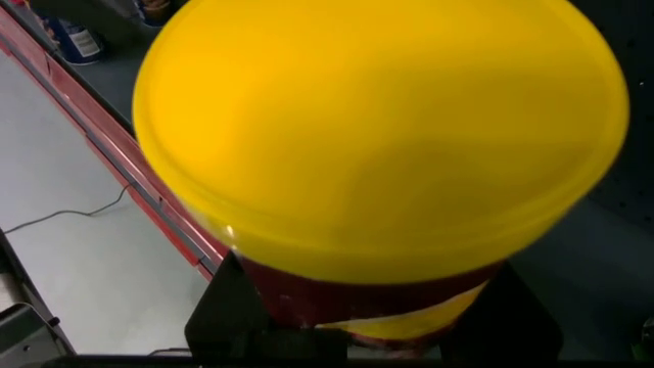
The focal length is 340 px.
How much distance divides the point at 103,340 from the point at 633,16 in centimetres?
142.2

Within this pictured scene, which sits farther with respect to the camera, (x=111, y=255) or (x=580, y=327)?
(x=111, y=255)

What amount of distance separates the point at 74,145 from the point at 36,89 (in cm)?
44.8

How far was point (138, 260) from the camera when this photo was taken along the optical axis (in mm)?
1216

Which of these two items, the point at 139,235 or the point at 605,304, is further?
the point at 139,235

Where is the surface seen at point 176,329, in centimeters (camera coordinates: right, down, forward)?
(-48.9, 48.5, 109.8)

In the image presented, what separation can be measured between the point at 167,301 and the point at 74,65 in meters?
0.893

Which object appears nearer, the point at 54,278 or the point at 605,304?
the point at 605,304

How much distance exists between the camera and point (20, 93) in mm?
1621

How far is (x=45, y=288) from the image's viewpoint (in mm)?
1183

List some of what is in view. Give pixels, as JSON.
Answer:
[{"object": "broad yellow lid", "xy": [378, 133]}]

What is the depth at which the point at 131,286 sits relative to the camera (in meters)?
1.172

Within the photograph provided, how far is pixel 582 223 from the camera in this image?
343mm

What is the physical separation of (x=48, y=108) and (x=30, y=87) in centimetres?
20.0

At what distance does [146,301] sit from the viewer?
114.6 centimetres

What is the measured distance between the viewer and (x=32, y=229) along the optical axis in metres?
1.297

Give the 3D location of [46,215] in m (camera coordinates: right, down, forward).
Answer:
(-1.098, 0.130, 1.316)

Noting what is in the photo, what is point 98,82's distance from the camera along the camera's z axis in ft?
1.524
